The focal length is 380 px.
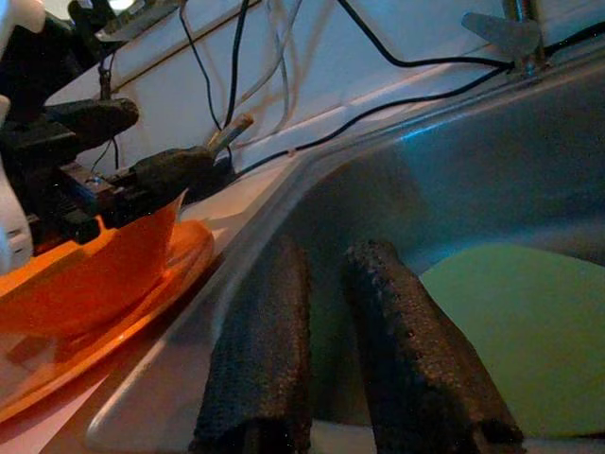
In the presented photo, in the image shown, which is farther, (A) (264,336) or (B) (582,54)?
(B) (582,54)

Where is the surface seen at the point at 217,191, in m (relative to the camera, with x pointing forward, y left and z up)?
(0.546, 0.120, 0.044)

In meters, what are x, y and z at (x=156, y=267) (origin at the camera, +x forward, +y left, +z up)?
(0.274, 0.105, -0.033)

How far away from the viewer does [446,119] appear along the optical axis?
0.39 meters

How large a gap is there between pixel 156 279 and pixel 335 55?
1.193ft

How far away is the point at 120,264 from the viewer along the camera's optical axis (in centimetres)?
24.5

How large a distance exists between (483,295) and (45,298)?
1.136ft

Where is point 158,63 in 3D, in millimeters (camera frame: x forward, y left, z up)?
(552, 209, 233)

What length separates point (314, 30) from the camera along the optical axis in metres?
0.48

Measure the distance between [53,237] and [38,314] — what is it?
6.4cm

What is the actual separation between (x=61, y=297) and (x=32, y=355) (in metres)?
0.08

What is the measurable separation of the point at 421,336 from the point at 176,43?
1.840 ft

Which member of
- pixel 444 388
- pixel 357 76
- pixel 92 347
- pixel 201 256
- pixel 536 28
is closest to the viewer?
pixel 444 388

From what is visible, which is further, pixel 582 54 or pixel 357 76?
pixel 357 76

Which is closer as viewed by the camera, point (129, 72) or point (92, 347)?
point (92, 347)

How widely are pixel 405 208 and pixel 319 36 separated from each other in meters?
0.25

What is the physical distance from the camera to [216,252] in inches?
12.53

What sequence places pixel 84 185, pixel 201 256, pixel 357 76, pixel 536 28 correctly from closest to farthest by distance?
pixel 84 185
pixel 201 256
pixel 536 28
pixel 357 76

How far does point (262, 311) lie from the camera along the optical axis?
0.224ft

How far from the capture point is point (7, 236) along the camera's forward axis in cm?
16.9

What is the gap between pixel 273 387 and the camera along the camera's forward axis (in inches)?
2.27

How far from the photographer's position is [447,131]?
0.39 metres

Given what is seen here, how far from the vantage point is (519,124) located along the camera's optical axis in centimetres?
36.9
